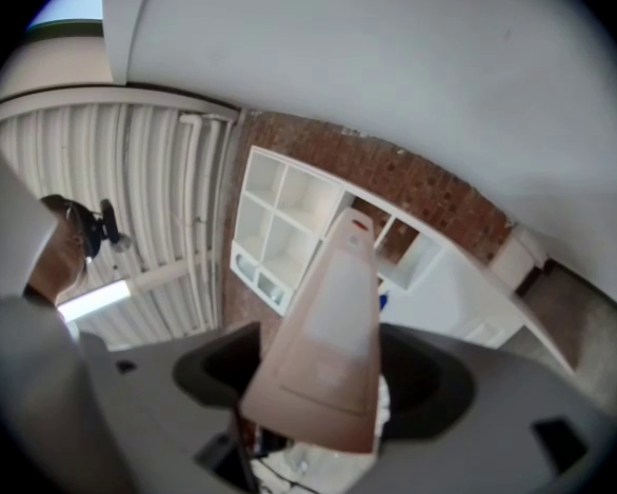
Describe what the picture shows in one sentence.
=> A fisheye wrist view of a gripper with a pale tapered object between its jaws, with a white shelving unit, a brick wall, a corrugated ceiling and a person wearing a head-mounted device in the background.
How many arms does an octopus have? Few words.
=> Eight arms
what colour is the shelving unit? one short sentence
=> The shelving unit is white.
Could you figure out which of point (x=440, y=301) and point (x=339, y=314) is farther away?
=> point (x=440, y=301)
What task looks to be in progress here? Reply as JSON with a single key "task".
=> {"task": "holding a pale tapered object in the gripper"}
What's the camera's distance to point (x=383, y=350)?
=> about 0.073 m
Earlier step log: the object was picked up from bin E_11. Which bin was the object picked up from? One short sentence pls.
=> It was picked up from bin E_11.
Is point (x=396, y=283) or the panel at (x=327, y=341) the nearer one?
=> the panel at (x=327, y=341)
